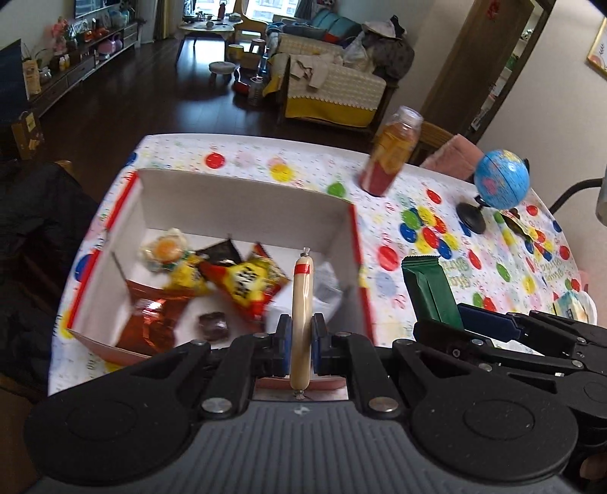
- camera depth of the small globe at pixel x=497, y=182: 47.2 cm
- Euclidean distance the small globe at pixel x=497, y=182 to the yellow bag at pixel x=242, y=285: 53.4 cm
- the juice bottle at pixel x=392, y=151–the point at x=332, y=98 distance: 158.1 cm
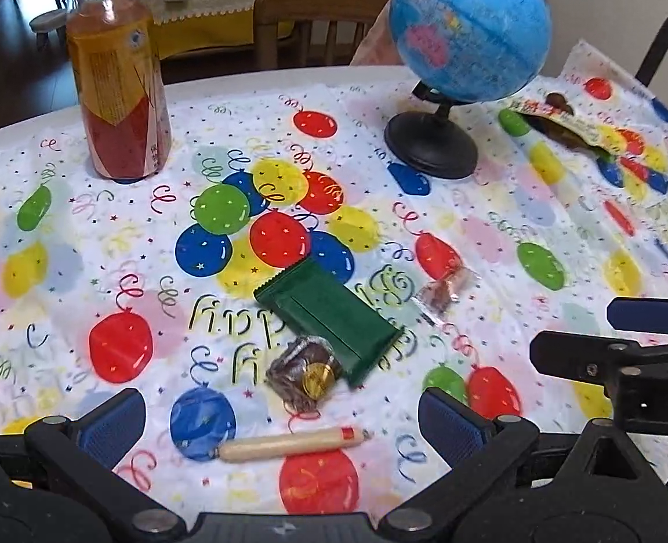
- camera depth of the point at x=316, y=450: 22.5 cm
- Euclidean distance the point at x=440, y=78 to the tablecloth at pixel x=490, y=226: 13.1 cm
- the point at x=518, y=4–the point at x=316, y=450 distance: 32.6 cm
